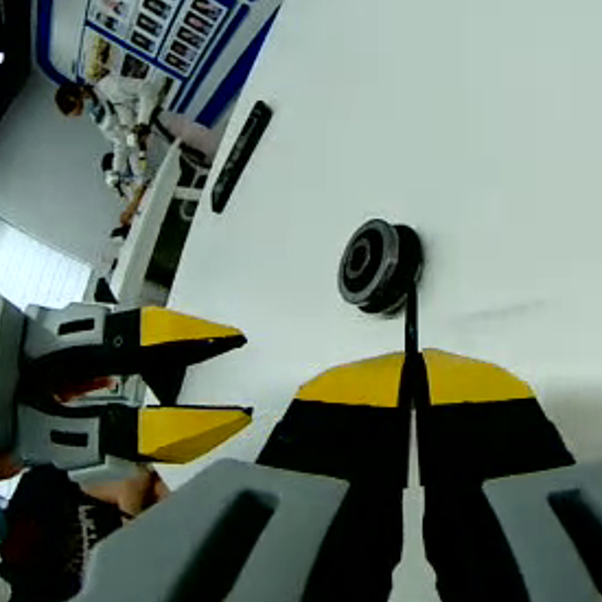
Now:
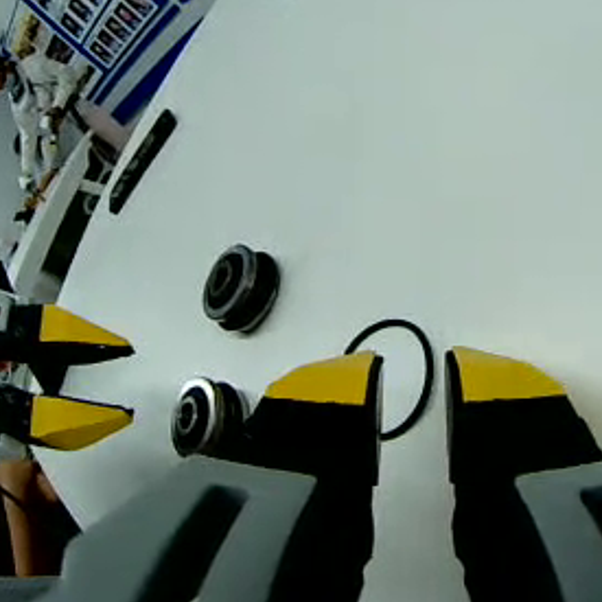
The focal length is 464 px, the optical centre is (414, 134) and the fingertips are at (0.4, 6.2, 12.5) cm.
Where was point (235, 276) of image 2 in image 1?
[375, 254]
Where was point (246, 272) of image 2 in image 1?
[387, 248]
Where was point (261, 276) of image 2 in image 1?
[405, 251]
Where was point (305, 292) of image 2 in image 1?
[452, 263]
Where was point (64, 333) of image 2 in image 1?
[167, 334]
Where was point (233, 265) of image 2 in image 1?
[371, 242]
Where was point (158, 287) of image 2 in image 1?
[281, 278]
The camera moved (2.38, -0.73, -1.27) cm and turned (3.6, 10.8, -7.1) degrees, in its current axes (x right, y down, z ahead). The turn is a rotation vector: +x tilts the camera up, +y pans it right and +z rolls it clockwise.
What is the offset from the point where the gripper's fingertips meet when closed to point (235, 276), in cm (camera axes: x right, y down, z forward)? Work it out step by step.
Match in image 1: (375, 254)
Lens distortion: too large to triangulate
Depth ≈ 20.2 cm
Right of the camera ≈ -8.5 cm
Down from the camera ≈ 6.8 cm
Offset = (right, down, depth) - fingertips = (-8.5, 6.8, 20.2) - (0.4, 6.2, 12.5) = (-8.9, 0.6, 7.7) cm
Is that point where the fingertips would close? no
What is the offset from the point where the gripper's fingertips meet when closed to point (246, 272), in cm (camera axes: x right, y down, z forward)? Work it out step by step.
Match in image 1: (387, 248)
Lens distortion: too large to triangulate
Depth ≈ 20.1 cm
Right of the camera ≈ -7.9 cm
Down from the camera ≈ 6.5 cm
Offset = (right, down, depth) - fingertips = (-7.9, 6.5, 20.1) - (0.4, 6.2, 12.5) = (-8.3, 0.3, 7.6) cm
Is that point where the fingertips would close? no
